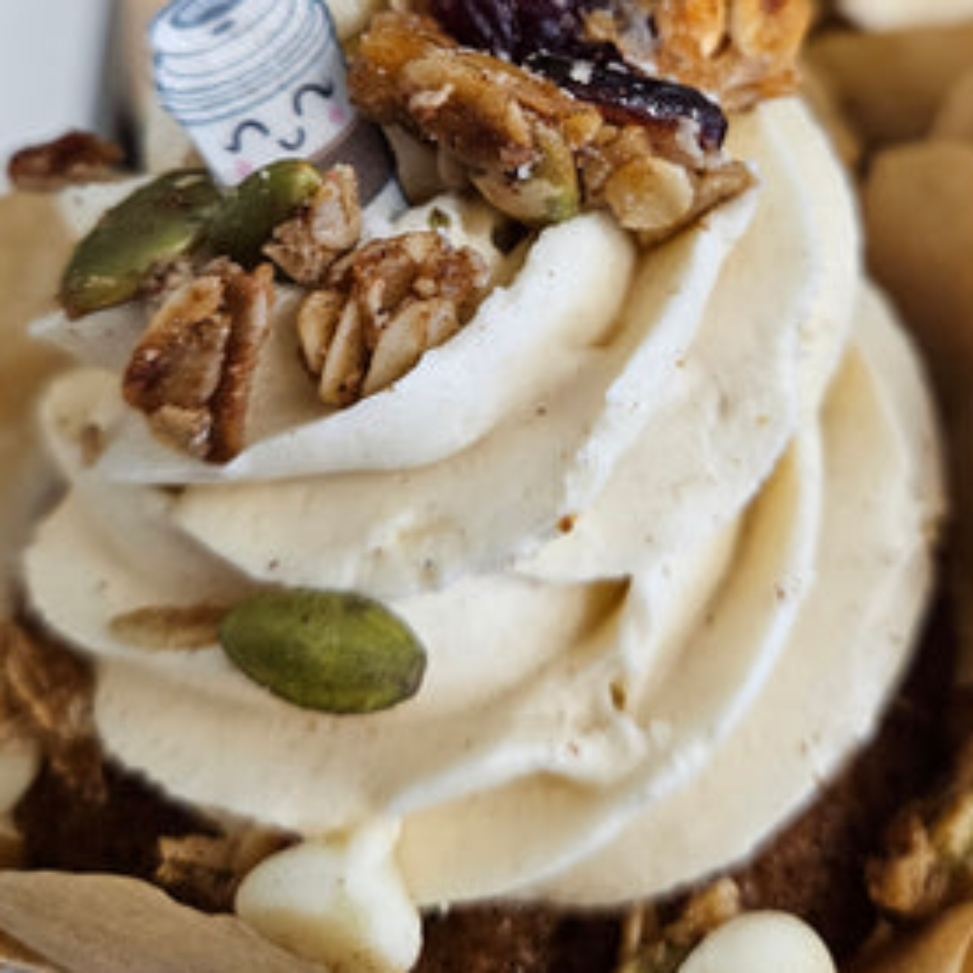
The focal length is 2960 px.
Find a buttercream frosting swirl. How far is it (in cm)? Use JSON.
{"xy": [544, 540], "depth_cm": 17.8}
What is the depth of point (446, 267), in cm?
18.3
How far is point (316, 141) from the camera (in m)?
0.19
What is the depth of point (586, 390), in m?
0.18
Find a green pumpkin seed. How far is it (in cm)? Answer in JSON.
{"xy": [323, 649], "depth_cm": 18.0}
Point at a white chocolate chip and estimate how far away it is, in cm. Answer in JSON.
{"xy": [337, 904], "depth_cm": 18.0}
